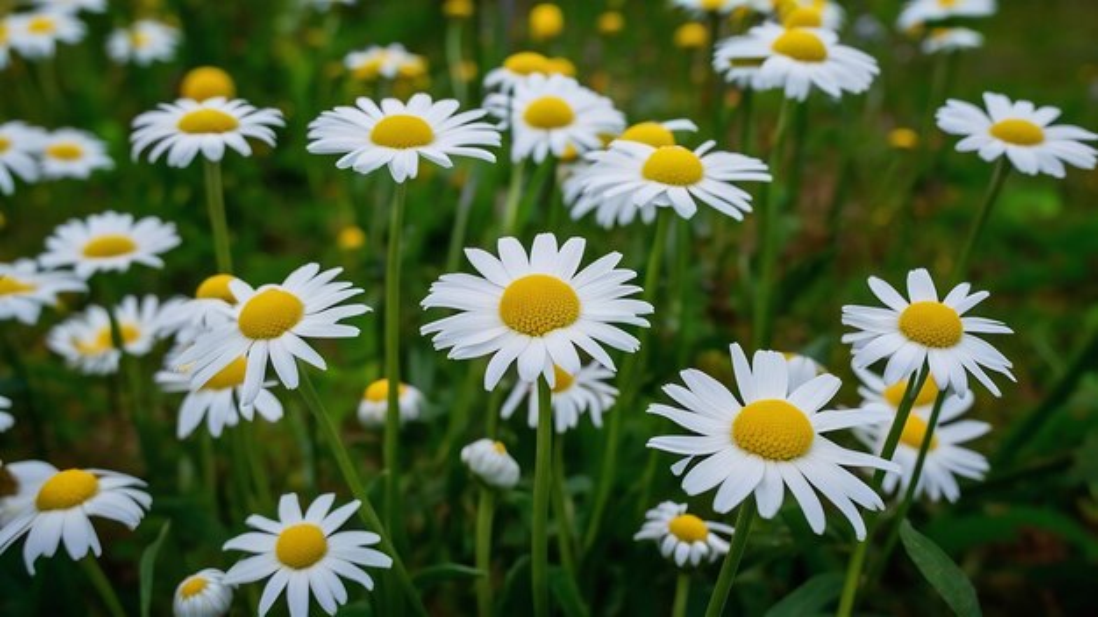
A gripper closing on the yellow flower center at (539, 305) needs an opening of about 1.4cm.
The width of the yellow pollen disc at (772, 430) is 1.5cm.
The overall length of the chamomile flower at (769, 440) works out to 4.5cm.
